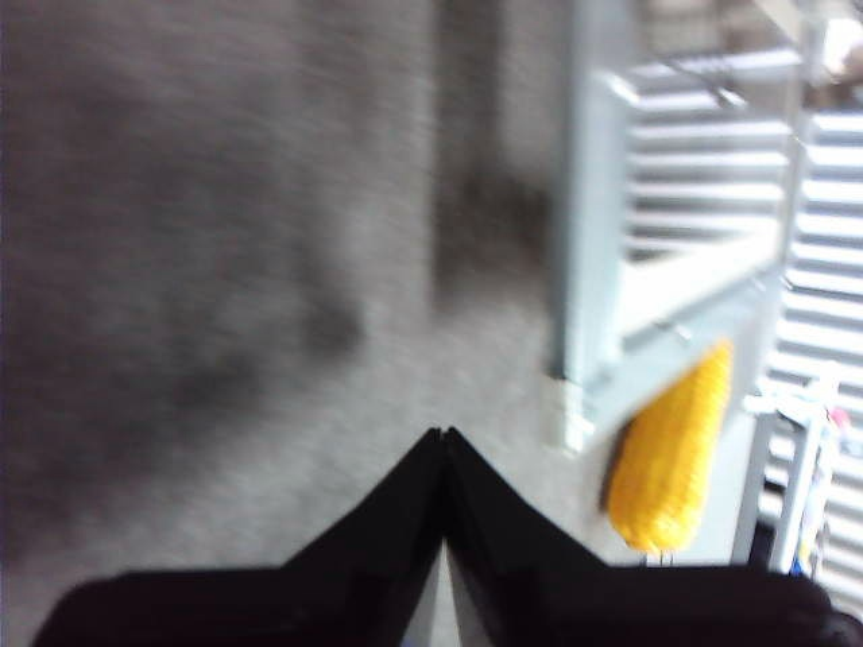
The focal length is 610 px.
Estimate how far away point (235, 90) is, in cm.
11.3
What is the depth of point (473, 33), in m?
0.160
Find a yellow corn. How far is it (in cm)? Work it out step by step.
Position in the image: (657, 492)
Endpoints: (627, 433), (713, 452)
Apparent size = sqrt((713 - 627)^2 + (452 - 433)^2) = 88 px
Actual size: about 4.2 cm
Distance = focal length * actual size / apparent size = 610 * 4.2 / 88 = 29.1 cm
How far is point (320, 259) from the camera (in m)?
0.136
